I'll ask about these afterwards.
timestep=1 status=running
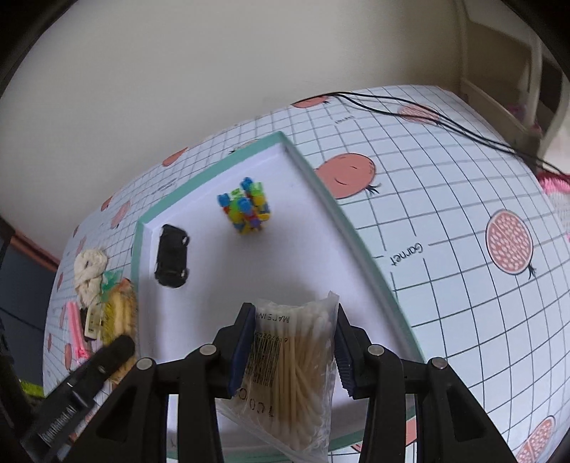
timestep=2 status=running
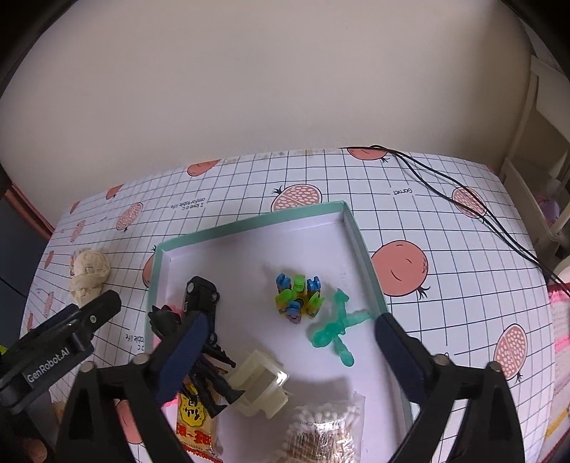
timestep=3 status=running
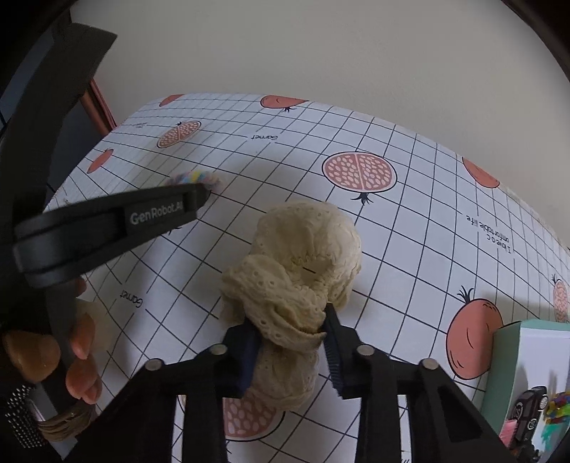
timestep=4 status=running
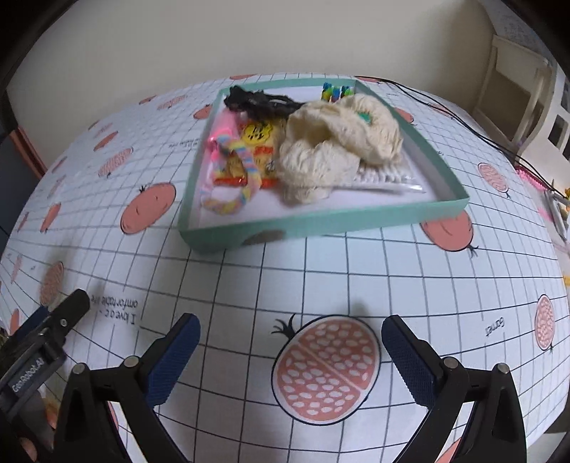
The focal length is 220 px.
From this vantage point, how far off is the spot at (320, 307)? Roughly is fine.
13 centimeters

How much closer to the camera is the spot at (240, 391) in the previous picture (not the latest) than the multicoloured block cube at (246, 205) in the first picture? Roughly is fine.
11 centimeters

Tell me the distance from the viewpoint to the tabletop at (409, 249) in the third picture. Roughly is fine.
15 centimeters

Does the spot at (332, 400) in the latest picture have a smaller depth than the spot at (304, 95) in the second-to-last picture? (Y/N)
Y

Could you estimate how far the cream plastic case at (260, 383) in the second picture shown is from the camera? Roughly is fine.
15 centimeters

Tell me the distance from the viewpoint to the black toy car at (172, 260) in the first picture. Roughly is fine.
21 centimeters

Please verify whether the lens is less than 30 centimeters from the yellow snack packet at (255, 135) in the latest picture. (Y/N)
Y

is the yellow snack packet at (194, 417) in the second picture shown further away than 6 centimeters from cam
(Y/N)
Y

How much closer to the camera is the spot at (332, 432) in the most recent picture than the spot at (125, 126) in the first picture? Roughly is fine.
25 centimeters

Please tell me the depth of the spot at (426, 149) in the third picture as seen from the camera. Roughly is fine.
20 centimeters

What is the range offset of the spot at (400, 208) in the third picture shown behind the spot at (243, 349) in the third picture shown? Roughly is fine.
9 centimeters

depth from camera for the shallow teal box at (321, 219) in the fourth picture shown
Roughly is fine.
14 centimeters

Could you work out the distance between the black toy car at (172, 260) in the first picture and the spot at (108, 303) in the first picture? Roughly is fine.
9 centimeters

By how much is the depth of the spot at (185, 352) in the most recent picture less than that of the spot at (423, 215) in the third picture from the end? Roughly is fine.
15 centimeters

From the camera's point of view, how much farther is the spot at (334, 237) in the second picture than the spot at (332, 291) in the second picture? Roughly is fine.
3 centimeters

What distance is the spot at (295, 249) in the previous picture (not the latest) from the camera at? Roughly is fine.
11 centimeters

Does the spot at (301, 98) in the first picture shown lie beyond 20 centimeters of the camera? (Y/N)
Y

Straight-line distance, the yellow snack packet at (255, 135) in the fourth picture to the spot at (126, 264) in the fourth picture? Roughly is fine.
17 centimeters

